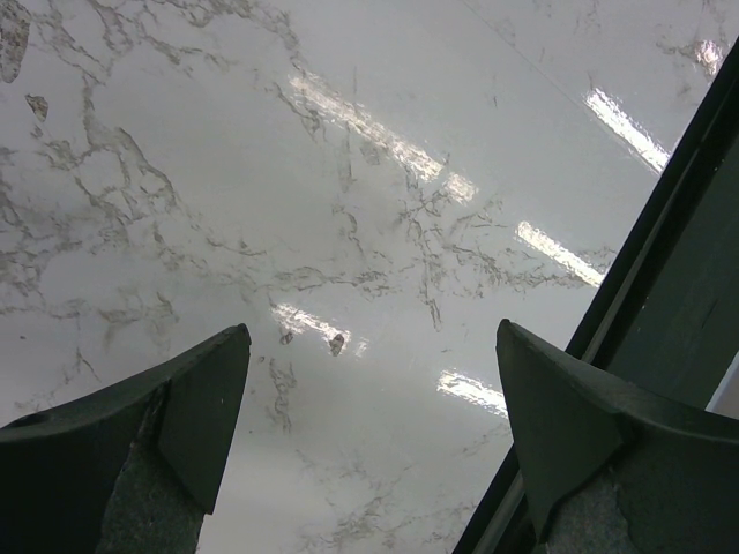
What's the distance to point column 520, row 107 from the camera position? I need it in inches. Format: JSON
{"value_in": 8.9}
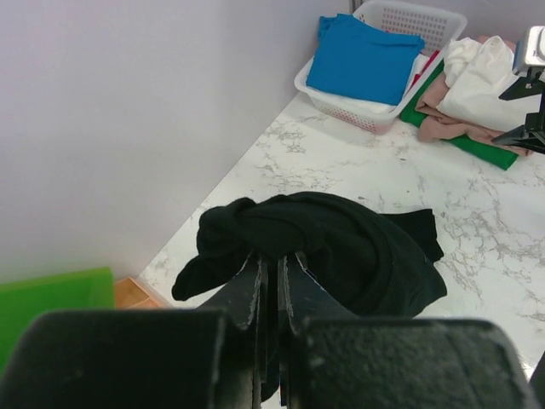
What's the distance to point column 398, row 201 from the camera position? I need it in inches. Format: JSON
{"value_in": 27.0}
